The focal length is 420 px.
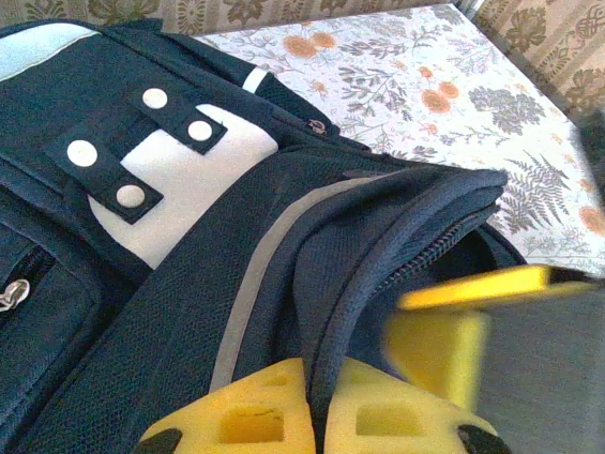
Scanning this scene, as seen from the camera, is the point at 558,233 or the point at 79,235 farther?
the point at 558,233

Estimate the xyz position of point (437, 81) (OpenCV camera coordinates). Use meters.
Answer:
(0.178, -0.191, 0.544)

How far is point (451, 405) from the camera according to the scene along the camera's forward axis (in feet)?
0.224

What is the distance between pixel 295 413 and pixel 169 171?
197 mm

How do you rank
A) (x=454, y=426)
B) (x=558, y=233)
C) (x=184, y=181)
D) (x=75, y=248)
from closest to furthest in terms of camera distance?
(x=454, y=426), (x=75, y=248), (x=184, y=181), (x=558, y=233)

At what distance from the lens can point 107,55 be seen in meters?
0.267

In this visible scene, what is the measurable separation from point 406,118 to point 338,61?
0.108m

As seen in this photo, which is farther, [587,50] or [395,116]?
[587,50]

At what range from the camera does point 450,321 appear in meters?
0.118

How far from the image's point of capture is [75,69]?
25.5cm

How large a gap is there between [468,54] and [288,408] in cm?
65.5

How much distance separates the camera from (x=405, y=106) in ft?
1.629

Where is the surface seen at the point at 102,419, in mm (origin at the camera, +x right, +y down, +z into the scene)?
(-74, 71, 154)

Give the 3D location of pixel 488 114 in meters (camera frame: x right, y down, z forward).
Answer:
(0.245, -0.149, 0.541)

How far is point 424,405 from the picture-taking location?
0.225 ft

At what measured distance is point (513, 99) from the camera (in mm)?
578

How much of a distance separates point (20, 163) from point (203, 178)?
0.091 meters

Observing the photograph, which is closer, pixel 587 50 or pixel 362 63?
pixel 362 63

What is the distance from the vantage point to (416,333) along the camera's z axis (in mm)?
130

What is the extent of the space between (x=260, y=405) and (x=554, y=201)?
0.519m

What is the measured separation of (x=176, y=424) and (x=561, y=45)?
76.8cm

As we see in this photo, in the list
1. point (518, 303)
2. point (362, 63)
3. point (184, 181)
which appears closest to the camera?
point (518, 303)

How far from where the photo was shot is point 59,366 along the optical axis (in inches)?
7.33
